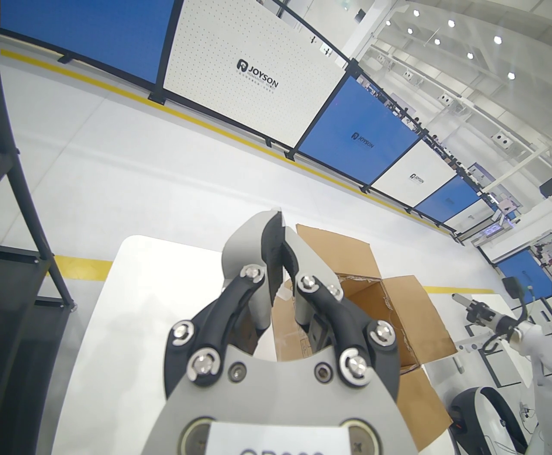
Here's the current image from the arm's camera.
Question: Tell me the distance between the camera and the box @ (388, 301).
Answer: Approx. 0.54 m.

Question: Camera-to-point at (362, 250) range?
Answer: Approx. 0.63 m.

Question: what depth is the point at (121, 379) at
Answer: Approx. 0.32 m.

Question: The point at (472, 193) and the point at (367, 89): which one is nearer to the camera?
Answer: The point at (367, 89).

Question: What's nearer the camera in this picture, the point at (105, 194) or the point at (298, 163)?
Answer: The point at (105, 194).

